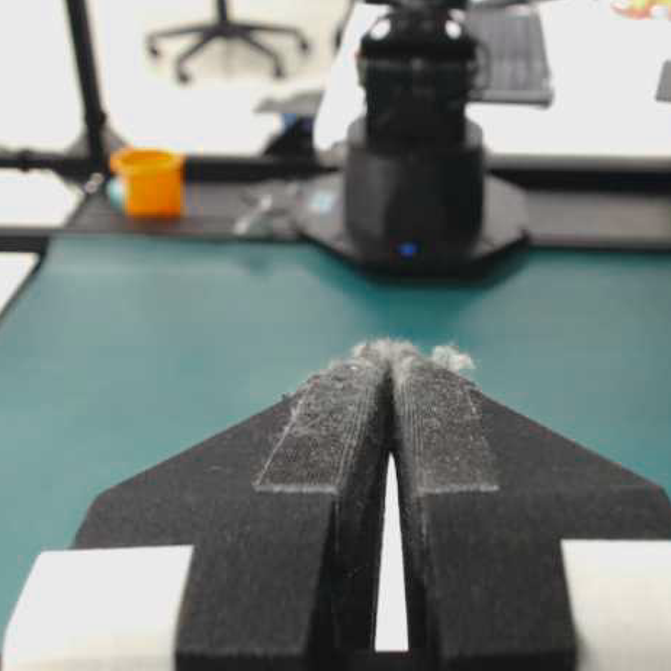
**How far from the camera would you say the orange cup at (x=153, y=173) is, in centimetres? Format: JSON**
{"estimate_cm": 84.3}

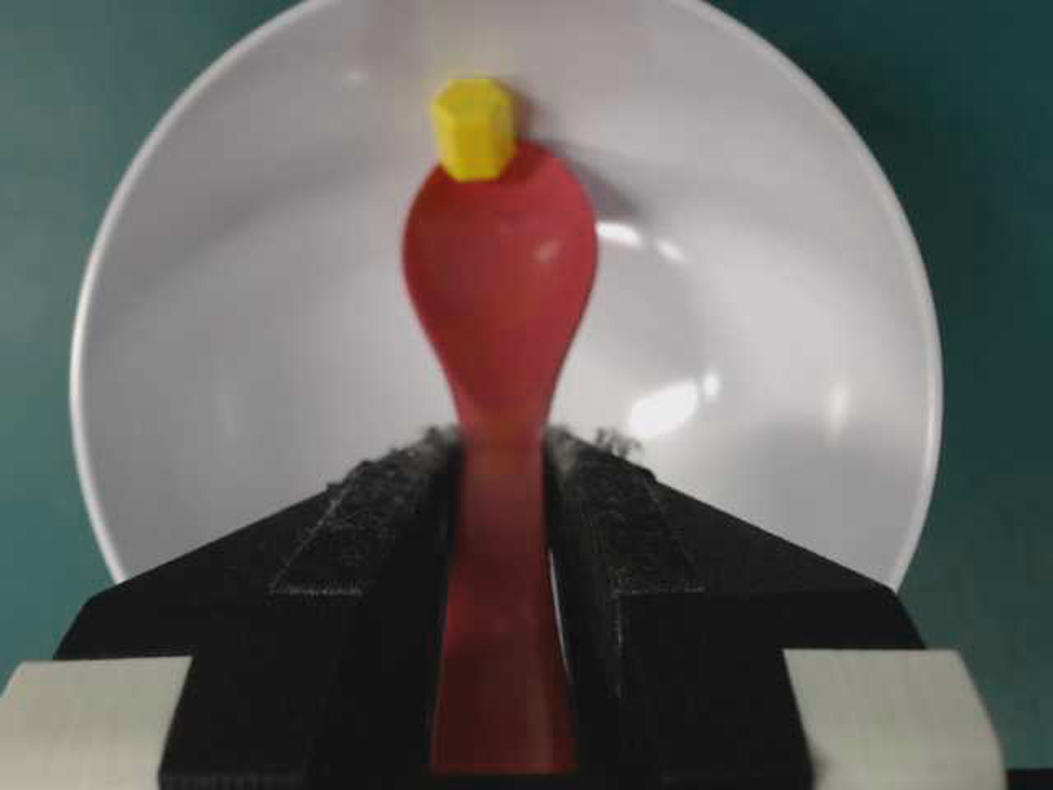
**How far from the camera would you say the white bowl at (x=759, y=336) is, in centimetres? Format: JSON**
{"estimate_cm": 23.1}

